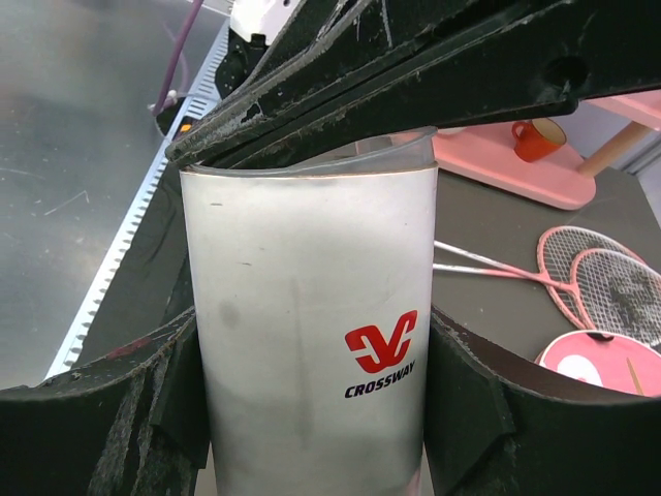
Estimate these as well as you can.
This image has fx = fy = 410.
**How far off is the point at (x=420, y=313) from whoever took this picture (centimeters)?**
9.4

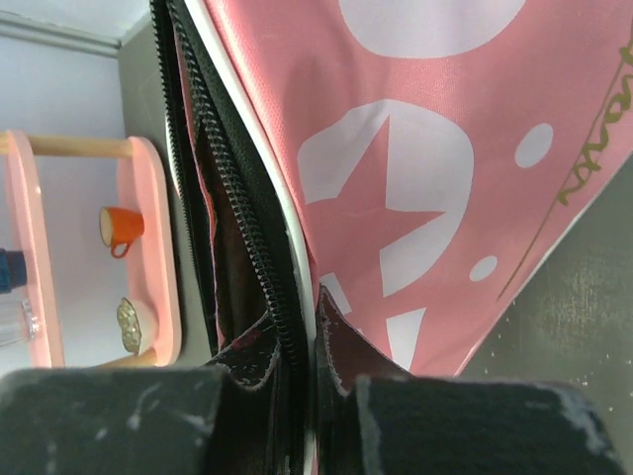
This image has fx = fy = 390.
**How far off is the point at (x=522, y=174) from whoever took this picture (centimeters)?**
20.2

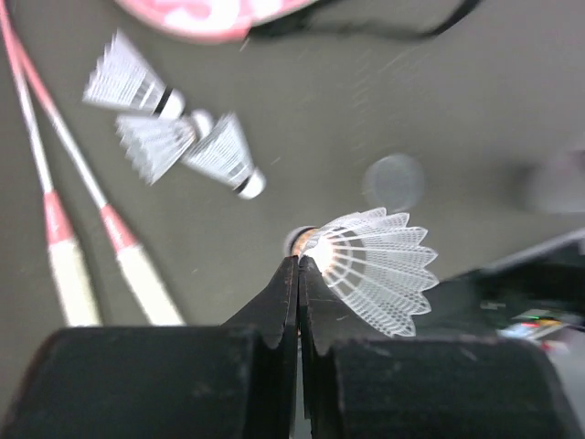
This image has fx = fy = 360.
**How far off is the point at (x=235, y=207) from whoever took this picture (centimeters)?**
37.3

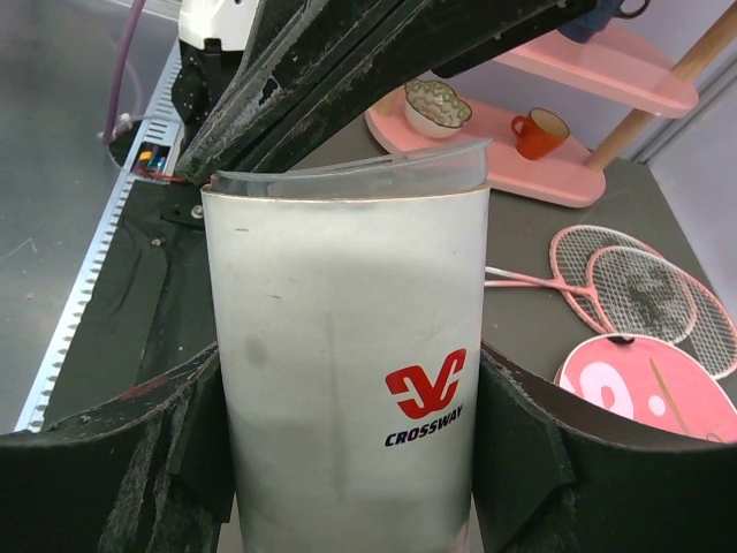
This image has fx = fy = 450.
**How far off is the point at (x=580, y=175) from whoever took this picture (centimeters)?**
69.3

